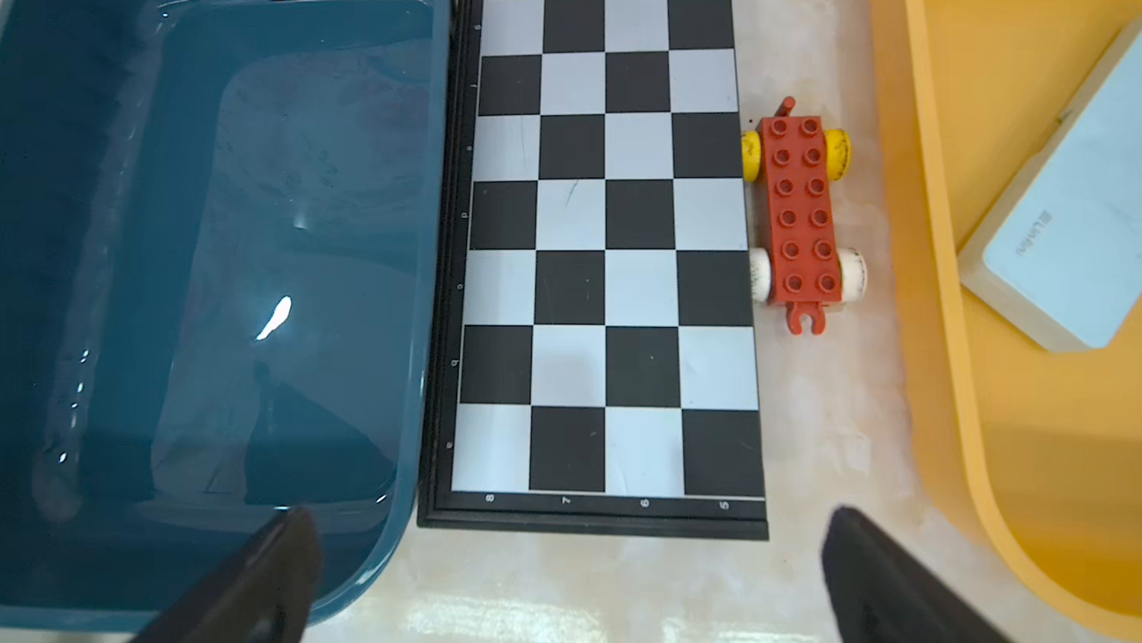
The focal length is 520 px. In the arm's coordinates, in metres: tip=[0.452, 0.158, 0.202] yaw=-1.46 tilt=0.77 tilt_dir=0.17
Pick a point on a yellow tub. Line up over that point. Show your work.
Yellow tub: pixel (1133, 466)
Where the gripper would land: (595, 474)
Error right in the image ≈ 0.263 m
Error up in the image ≈ 0.003 m
Image right, in the arm's axes = (cos(yaw), sin(yaw)) = (cos(-1.46), sin(-1.46)) = (0.111, -0.994)
Image up, in the arm's axes = (-sin(yaw), cos(yaw)) = (0.994, 0.111)
Move = error right × image right + error up × image up = 0.263 × (0.111, -0.994) + 0.003 × (0.994, 0.111) = (0.032, -0.261) m
Goal = tip + move = (0.452, 0.158) + (0.032, -0.261) = (0.484, -0.103) m
Length of the move = √(0.032² + (-0.261)²) = 0.263 m
Already lined up (within 0.02 m)? 0.263 ≥ 0.02, so no
